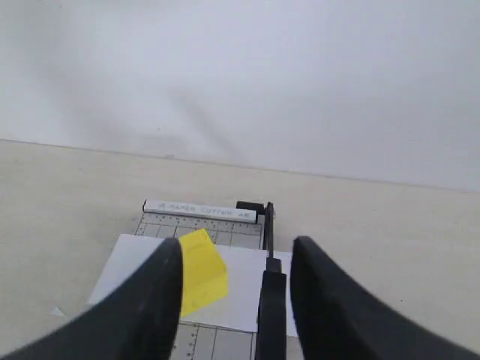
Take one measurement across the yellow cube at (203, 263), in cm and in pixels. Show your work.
Physical span ≈ 8.6 cm
Edges: (203, 229), (204, 306)
Span in the image = sqrt((204 - 203)^2 + (306 - 229)^2) = 77 px
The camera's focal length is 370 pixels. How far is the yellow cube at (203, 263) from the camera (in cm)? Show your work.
Depth = focal length * physical span / span in the image = 370 * 8.6 / 77 = 41.3 cm
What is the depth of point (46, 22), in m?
0.523
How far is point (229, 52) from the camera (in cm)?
50.8
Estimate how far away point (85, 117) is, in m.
0.634
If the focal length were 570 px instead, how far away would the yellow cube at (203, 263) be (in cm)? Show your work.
Depth = focal length * physical span / span in the image = 570 * 8.6 / 77 = 63.7 cm
